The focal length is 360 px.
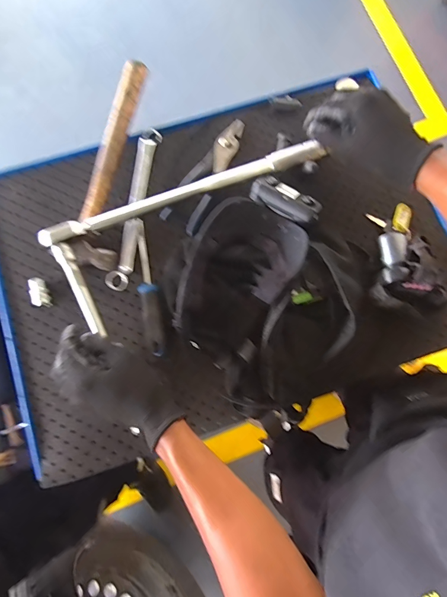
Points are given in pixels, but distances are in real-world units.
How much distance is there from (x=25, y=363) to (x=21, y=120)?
1784mm

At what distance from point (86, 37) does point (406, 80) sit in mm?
1650

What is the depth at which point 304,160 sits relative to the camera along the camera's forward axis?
543 millimetres

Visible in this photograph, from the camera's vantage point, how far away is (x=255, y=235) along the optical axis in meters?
0.52

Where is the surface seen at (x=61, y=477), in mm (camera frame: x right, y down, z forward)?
(-216, 238, 476)

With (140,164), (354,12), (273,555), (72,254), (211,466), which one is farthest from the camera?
(354,12)

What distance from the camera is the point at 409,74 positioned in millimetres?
1743

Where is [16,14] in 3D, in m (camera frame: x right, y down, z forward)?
(-1.004, -1.379, 1.739)

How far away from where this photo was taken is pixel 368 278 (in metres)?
0.51

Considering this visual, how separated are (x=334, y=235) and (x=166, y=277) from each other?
255 mm

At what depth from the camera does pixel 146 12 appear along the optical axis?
1.93 meters

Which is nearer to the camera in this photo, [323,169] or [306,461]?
[323,169]

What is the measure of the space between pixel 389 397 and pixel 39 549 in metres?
0.64

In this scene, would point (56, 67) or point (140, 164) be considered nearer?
point (140, 164)

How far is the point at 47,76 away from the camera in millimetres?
1825

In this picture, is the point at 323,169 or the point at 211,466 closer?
the point at 211,466

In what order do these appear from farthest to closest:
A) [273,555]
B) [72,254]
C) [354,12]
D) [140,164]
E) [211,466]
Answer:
1. [354,12]
2. [140,164]
3. [72,254]
4. [211,466]
5. [273,555]

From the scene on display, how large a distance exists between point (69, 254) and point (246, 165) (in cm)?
28.8

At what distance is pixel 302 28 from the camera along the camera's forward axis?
1941mm

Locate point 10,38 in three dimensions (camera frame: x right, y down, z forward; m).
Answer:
(-1.035, -1.259, 1.737)

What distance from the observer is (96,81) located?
192.8 cm

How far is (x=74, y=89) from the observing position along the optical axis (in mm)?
1895

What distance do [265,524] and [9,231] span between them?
1.767 feet
